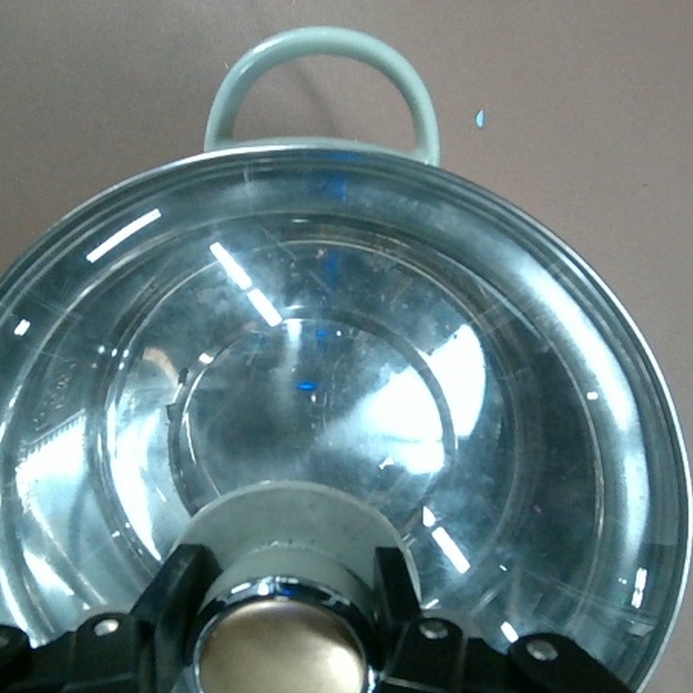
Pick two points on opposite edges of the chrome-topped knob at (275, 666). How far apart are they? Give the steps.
True size ≈ 3.8 cm
Edges: (195, 666), (365, 666)
Apparent size = 365 - 195 = 170 px
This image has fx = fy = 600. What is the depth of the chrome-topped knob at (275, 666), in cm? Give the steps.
Depth = focal length × true size / apparent size = 600 × 3.8 / 170 = 13.4 cm
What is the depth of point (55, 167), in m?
0.306
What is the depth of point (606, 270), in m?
0.298
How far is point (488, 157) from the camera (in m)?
0.292
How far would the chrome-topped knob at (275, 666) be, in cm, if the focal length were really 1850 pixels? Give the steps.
Depth = focal length × true size / apparent size = 1850 × 3.8 / 170 = 41.4 cm
